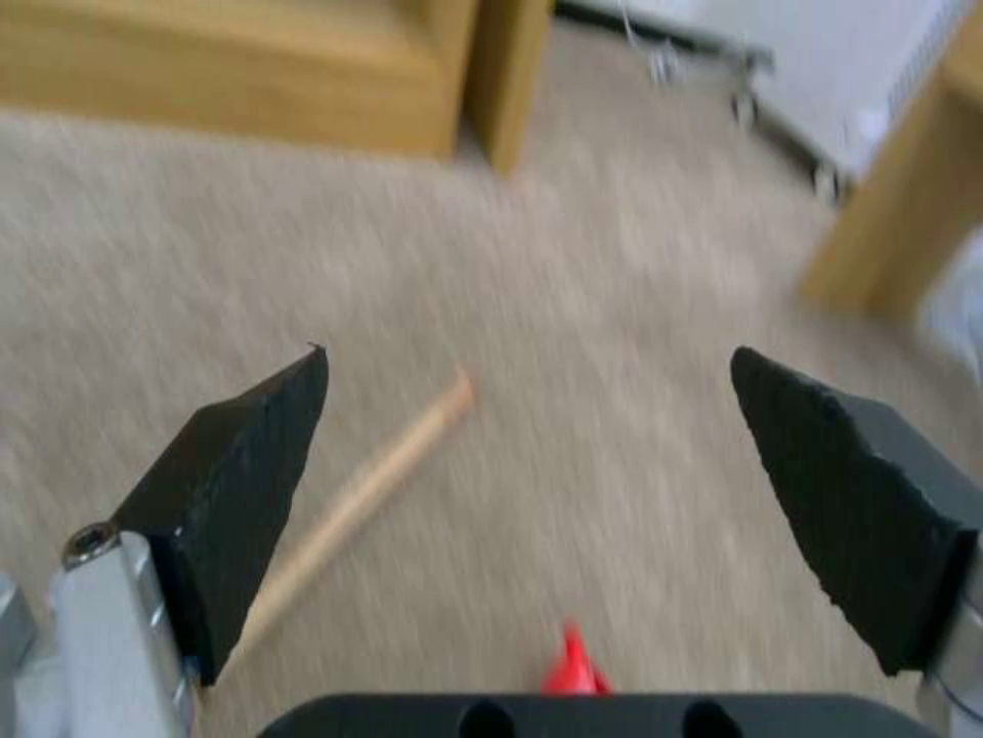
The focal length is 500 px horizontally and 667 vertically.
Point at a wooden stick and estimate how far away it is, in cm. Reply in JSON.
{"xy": [374, 483], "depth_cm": 38.7}
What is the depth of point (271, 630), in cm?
31.0
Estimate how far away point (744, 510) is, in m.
0.495
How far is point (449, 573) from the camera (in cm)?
36.8
